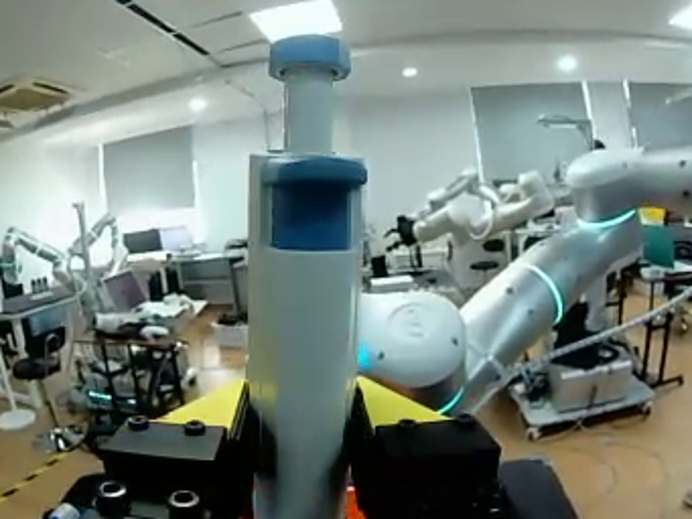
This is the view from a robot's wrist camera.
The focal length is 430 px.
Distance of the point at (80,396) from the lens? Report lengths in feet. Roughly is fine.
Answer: 8 feet
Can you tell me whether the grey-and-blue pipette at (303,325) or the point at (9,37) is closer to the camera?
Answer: the grey-and-blue pipette at (303,325)
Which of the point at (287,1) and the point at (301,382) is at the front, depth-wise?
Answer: the point at (301,382)
